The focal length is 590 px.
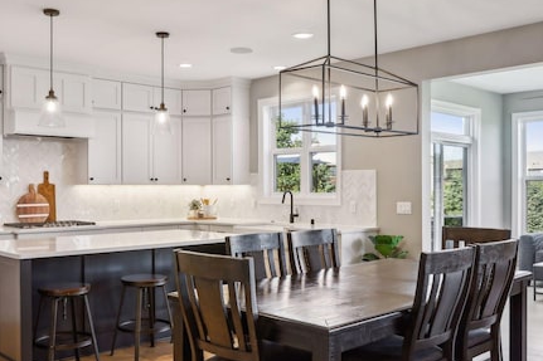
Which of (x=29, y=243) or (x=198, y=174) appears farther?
(x=198, y=174)

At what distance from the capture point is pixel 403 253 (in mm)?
5636

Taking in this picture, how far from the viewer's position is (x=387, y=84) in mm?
5965

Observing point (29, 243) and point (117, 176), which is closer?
point (29, 243)

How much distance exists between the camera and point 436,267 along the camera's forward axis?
97.9 inches

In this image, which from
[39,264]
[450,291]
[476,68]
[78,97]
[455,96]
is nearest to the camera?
[450,291]

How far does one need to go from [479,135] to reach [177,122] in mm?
3996

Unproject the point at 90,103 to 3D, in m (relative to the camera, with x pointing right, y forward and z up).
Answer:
(-1.96, 6.24, 0.83)

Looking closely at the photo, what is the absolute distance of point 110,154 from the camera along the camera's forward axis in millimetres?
6506

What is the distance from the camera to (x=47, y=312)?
4.03 m

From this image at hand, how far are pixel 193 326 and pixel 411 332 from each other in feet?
3.08

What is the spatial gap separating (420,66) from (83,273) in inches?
140

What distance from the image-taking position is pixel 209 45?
542 cm

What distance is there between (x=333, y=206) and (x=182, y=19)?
270cm

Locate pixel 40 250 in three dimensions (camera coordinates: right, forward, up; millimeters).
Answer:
(-1446, 3594, -442)

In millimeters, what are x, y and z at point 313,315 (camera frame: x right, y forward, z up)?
(168, 2379, -547)

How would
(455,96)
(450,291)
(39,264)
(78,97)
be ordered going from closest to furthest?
(450,291) < (39,264) < (78,97) < (455,96)

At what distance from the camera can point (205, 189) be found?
762 cm

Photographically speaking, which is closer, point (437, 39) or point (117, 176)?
point (437, 39)

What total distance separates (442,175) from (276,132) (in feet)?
7.30

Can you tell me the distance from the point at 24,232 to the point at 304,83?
3.30 m

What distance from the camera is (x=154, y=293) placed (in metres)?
4.39

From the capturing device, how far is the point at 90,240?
13.9 ft
